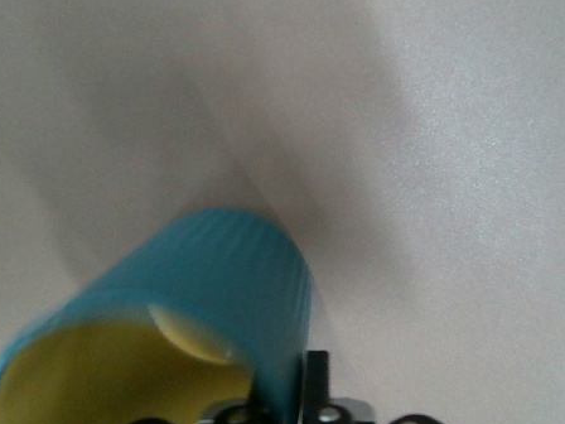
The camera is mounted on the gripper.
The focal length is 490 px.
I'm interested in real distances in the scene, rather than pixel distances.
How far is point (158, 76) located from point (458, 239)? 13 cm.
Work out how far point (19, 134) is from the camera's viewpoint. 20 cm.
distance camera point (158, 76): 19 cm.
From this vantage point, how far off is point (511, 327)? 20 cm.
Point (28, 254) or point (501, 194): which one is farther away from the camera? Point (28, 254).
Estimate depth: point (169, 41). 19 cm.
